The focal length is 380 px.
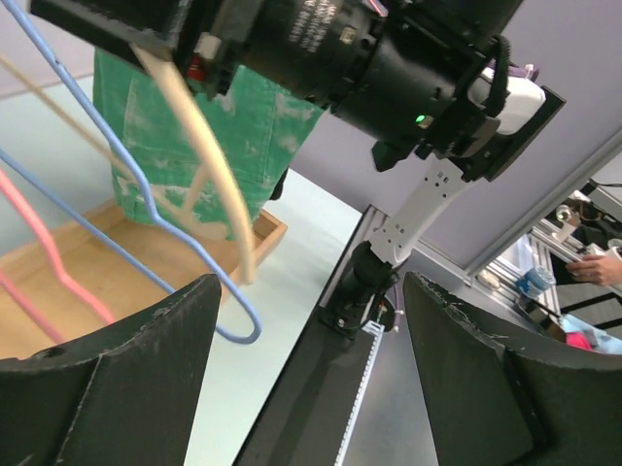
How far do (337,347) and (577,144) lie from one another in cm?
60.0

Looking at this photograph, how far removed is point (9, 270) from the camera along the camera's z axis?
476mm

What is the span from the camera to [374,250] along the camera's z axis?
628 millimetres

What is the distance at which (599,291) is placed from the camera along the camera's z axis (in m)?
1.667

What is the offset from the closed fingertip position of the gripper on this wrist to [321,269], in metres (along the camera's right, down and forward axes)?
(0.016, 0.049, 0.612)

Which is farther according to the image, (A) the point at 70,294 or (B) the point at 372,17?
(A) the point at 70,294

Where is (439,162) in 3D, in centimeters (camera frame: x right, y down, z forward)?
(16.9, -9.9, 50.8)

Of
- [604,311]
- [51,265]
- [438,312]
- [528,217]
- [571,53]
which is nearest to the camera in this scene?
[438,312]

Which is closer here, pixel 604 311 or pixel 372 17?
pixel 372 17

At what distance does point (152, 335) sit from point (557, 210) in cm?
146.8

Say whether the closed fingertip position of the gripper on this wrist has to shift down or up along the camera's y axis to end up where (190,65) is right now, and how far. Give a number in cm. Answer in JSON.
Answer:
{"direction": "up", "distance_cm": 9.4}

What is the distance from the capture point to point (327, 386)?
591mm

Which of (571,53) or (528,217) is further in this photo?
(528,217)

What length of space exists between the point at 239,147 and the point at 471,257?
0.724 m

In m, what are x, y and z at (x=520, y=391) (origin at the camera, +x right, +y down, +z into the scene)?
(0.036, 0.027, 0.066)

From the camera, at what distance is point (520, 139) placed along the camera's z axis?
1.402ft

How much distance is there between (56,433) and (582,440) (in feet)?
0.266

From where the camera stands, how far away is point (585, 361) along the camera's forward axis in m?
0.063

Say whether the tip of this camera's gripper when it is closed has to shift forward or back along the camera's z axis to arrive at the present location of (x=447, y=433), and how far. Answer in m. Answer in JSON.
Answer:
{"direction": "back", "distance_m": 0.047}

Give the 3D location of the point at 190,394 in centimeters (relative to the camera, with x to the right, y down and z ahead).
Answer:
(-3.8, 4.9, 11.6)

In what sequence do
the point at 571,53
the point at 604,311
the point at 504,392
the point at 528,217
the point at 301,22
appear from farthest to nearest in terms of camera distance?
the point at 604,311, the point at 528,217, the point at 571,53, the point at 301,22, the point at 504,392

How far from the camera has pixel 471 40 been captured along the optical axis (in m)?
0.189

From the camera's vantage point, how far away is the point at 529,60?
67.2 cm

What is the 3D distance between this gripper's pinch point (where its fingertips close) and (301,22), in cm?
11.9

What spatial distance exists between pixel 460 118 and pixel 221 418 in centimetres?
46.1

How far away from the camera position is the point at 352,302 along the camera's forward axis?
2.305ft

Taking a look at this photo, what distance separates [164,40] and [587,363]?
169 mm
